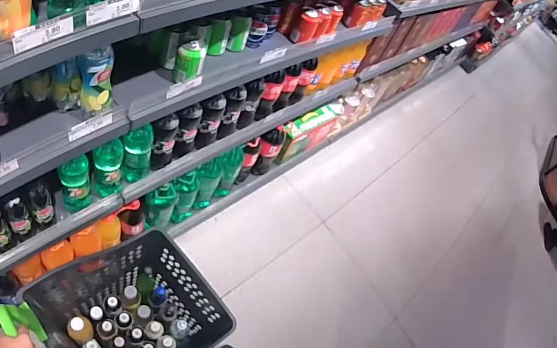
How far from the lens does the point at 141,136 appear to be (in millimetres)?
1003

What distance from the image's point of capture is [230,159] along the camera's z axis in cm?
148.6

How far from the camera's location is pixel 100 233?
116.3 cm

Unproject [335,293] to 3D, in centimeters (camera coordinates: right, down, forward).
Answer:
(27.7, 53.0, 176.5)

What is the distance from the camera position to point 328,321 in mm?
1689

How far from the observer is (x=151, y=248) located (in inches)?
45.08

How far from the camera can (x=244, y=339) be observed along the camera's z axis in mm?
1485

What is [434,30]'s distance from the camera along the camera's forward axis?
2.168 meters

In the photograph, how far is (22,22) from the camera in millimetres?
469

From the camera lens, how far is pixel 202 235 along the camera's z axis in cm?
174.3

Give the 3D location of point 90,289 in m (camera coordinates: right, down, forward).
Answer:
(-0.559, 0.347, 1.079)

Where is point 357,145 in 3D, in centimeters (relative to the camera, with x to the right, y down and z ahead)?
(48.2, -17.9, 239.9)
